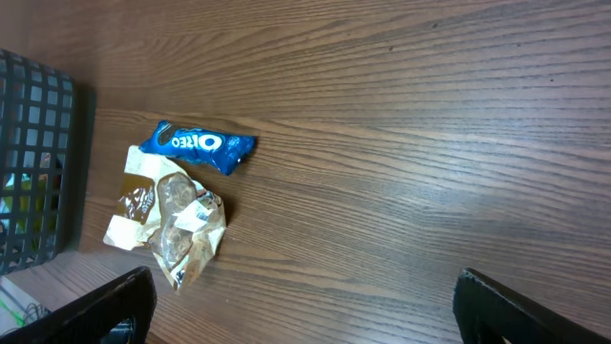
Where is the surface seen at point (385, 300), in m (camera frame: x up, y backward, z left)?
(-0.133, -0.315, -0.085)

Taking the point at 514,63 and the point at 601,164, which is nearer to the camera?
the point at 601,164

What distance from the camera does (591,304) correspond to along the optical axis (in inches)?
9.47

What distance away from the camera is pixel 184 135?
40.8 centimetres

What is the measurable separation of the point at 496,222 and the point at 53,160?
670 mm

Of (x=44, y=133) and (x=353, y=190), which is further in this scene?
(x=44, y=133)

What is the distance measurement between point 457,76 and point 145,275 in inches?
12.03

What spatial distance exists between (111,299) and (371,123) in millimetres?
296

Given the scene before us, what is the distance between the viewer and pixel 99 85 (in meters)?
0.593

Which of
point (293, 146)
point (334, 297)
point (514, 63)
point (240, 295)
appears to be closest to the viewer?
point (514, 63)

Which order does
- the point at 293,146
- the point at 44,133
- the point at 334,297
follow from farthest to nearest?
the point at 44,133
the point at 293,146
the point at 334,297

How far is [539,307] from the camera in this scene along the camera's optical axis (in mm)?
68

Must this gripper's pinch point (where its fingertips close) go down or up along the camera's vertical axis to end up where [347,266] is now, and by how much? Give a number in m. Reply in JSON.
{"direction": "down", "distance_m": 0.069}

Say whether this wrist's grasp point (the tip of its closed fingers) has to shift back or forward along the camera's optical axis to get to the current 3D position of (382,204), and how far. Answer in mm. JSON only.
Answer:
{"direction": "forward", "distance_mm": 227}

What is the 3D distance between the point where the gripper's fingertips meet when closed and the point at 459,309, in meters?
0.048

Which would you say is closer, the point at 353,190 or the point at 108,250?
the point at 353,190

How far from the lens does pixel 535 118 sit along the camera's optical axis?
0.263m

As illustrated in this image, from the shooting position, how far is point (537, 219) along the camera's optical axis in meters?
0.259

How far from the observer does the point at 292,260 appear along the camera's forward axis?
36.9 centimetres

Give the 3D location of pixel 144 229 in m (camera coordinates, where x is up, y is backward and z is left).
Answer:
(-0.086, -0.445, 0.228)

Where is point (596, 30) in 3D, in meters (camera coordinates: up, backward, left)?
(0.113, -0.247, -0.236)

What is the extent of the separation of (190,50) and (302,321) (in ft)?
1.366

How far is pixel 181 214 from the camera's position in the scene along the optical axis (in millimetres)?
401

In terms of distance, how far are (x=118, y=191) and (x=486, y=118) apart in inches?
22.25

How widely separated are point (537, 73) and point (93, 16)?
29.76 inches

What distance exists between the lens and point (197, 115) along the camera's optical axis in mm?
460

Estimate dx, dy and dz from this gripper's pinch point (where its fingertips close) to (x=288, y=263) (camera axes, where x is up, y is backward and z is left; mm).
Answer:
(-77, -277, 16)
